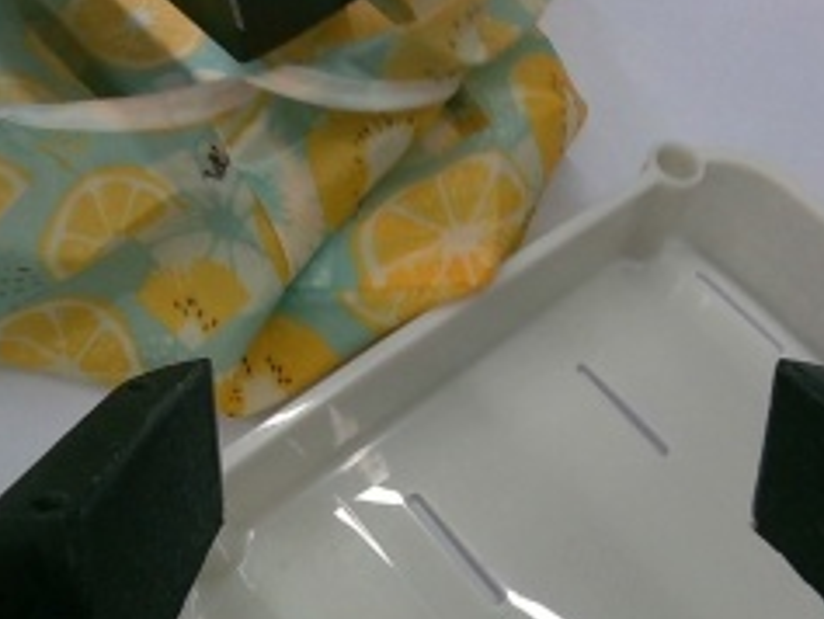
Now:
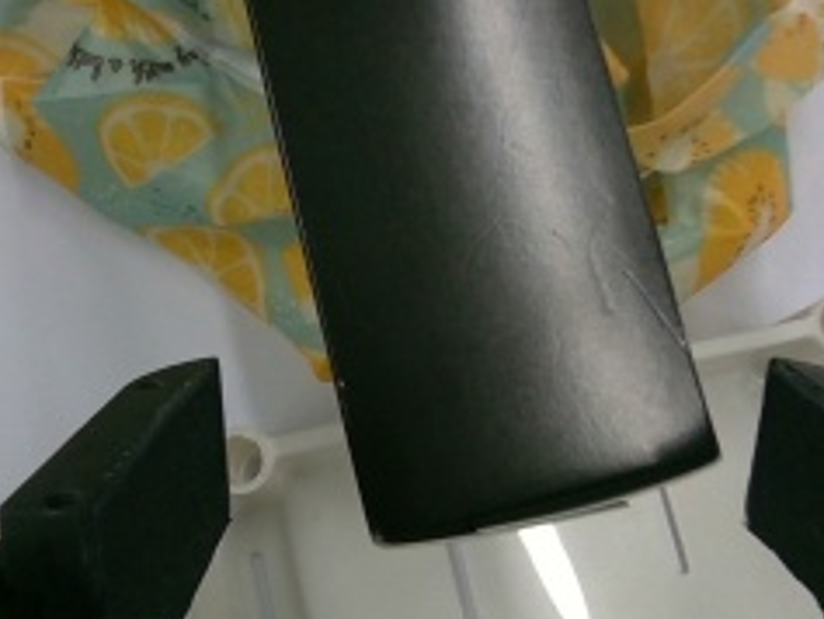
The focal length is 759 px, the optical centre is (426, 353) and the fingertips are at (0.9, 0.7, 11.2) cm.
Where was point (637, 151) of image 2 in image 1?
[436, 41]
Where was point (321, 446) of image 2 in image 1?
[262, 453]
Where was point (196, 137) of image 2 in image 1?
[7, 190]
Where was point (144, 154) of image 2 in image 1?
out of view
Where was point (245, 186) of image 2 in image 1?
[75, 223]
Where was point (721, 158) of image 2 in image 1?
[509, 57]
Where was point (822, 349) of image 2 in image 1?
[672, 190]
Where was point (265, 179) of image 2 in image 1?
[95, 206]
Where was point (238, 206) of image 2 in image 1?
[75, 247]
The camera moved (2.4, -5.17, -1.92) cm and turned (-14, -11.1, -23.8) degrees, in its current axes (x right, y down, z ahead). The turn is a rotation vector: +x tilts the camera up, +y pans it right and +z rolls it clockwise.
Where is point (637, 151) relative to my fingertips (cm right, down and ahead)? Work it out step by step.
Match in image 1: (436, 41)
Lens distortion: small
Without the rotation = (436, 41) rotated by (14, 11.1, 23.8) degrees = (788, -148)
Disparity in y = -148 − 151 = -299 px
Pixels from centre = -148 − 353 = -501 px
Depth = (focal length × move down − pixels from centre × move ahead) ÷ disparity = (759 × (-5.17) − (-501) × (-1.92)) ÷ (-299) = (-3924.03 − 961.92) ÷ (-299) = -4885.95 ÷ (-299) = 16.3 cm
Right of the camera = (x − centre x) × depth ÷ focal length = (637 − 426) × 16.3 ÷ 759 = 4.5 cm
Down from the camera = (y − centre y) × depth ÷ focal length = (151 − 353) × 16.3 ÷ 759 = -4.3 cm
From the fingertips = (right, down, depth) − fingertips = (4.5, -4.3, 16.3) − (0.9, 0.7, 11.2) = (3.6, -5.0, 5.1) cm
Between the fingers? no
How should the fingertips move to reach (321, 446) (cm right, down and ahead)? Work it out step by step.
Match in image 1: (262, 453)
Lens distortion: small
Without the rotation = (262, 453) rotated by (14, 11.1, 23.8) degrees = (420, 228)
Disparity in y = 228 − 446 = -218 px
Pixels from centre = 228 − 353 = -125 px
Depth = (focal length × move down − pixels from centre × move ahead) ÷ disparity = (759 × (-5.17) − (-125) × (-1.92)) ÷ (-218) = (-3924.03 − 240) ÷ (-218) = -4164.03 ÷ (-218) = 19.1 cm
Right of the camera = (x − centre x) × depth ÷ focal length = (321 − 426) × 19.1 ÷ 759 = -2.6 cm
Down from the camera = (y − centre y) × depth ÷ focal length = (446 − 353) × 19.1 ÷ 759 = 2.3 cm
From the fingertips = (right, down, depth) − fingertips = (-2.6, 2.3, 19.1) − (0.9, 0.7, 11.2) = (-3.5, 1.6, 7.9) cm
Between the fingers? no
